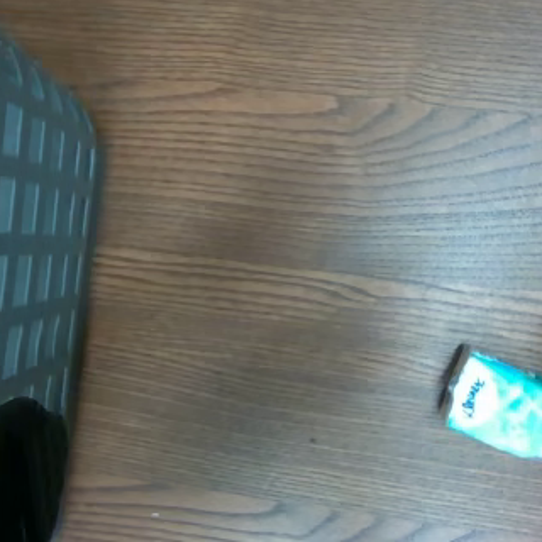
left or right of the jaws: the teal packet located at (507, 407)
It's right for the teal packet located at (507, 407).
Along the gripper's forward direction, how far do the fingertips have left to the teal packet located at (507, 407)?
19.1 cm more.
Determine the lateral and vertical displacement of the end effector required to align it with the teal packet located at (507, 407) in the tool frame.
The gripper should go 12.0 cm to the right and 17.3 cm down.
